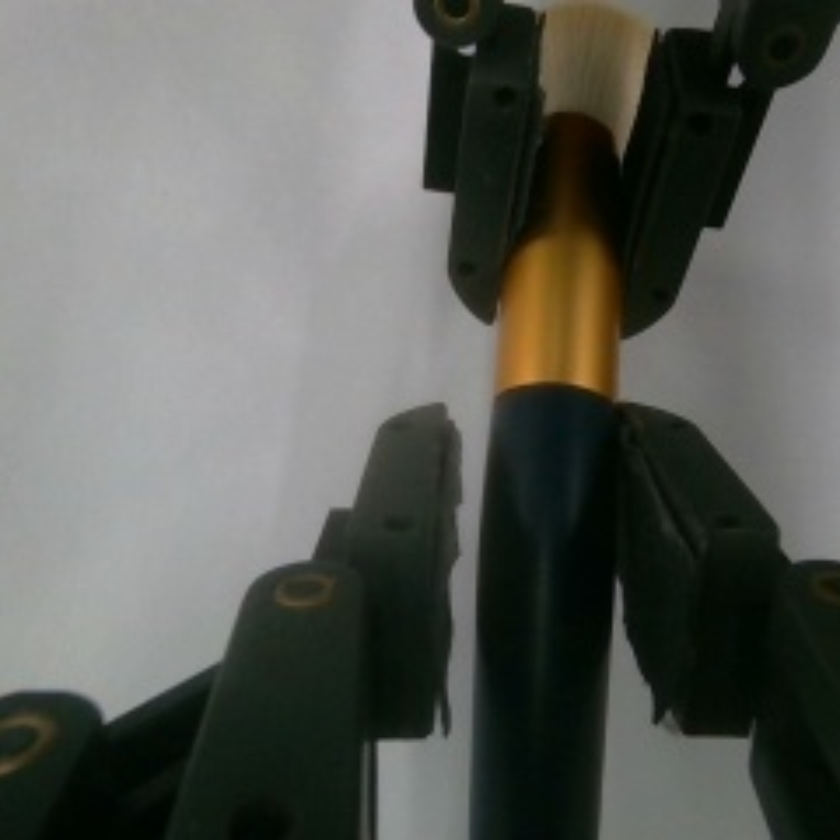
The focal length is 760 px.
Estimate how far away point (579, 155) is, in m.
0.099
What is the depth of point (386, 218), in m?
0.168
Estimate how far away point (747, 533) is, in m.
0.067
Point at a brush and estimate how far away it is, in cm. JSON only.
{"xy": [554, 428], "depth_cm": 8.5}
